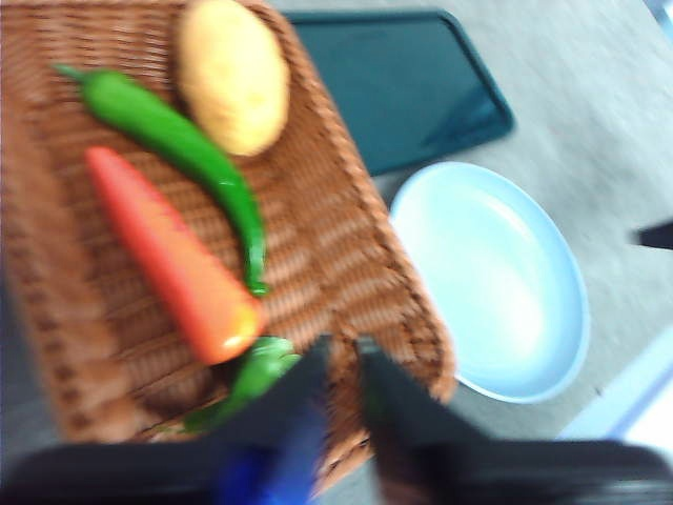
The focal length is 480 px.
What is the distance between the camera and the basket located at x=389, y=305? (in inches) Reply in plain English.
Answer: About 11.7 in.
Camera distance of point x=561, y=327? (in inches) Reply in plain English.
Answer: Around 16.7 in.
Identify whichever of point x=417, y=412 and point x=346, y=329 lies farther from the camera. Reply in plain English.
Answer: Point x=346, y=329 is further.
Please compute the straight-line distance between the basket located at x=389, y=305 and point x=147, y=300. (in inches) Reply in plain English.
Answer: About 5.5 in.
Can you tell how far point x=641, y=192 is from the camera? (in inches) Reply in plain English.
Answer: Point x=641, y=192 sits about 22.8 in away.
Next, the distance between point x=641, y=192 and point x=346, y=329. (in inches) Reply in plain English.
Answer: My estimate is 18.2 in.
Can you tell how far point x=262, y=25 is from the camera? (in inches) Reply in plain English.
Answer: 11.7 in or so.
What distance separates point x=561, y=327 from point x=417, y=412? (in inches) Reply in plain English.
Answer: Looks like 15.1 in.
